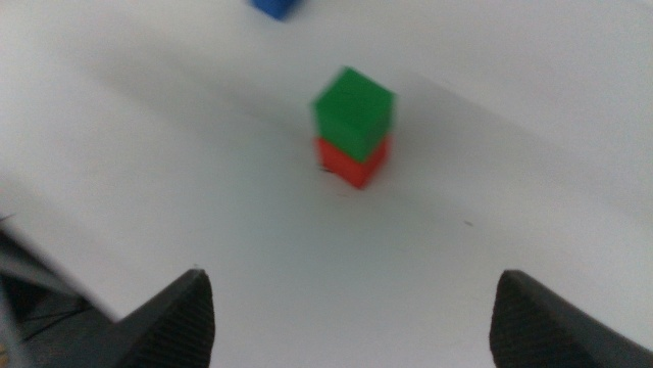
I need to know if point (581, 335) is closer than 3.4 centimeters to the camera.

no

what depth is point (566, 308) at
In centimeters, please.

9.6 centimeters

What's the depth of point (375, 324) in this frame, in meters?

0.401 meters

